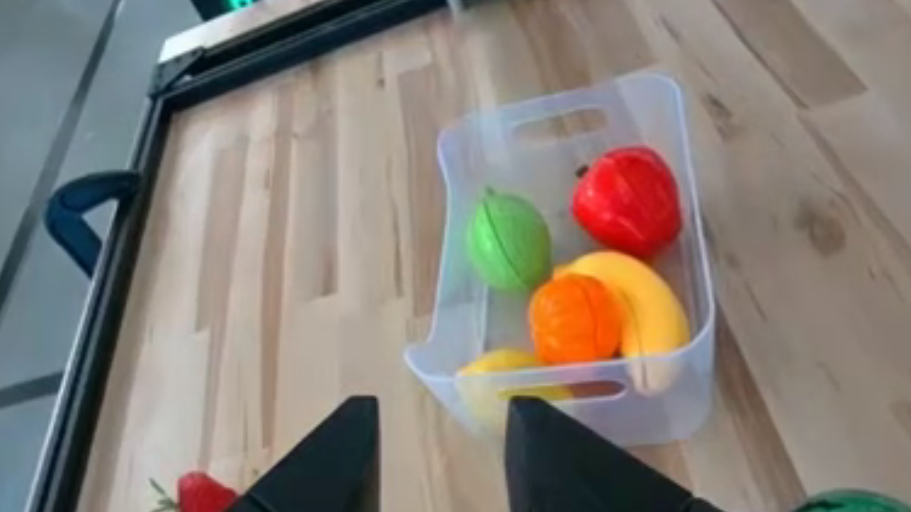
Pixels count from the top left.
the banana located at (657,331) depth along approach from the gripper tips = 260 millimeters
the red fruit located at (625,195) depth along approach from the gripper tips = 320 millimeters
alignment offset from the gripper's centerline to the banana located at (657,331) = 122 millimeters to the right, then 90 millimeters down
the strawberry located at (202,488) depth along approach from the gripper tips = 287 millimeters
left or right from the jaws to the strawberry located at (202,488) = left
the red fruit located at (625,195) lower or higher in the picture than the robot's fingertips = higher
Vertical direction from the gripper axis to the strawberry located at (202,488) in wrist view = down
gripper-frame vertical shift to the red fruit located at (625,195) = 35 millimeters down
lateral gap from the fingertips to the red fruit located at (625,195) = 118 millimeters to the right
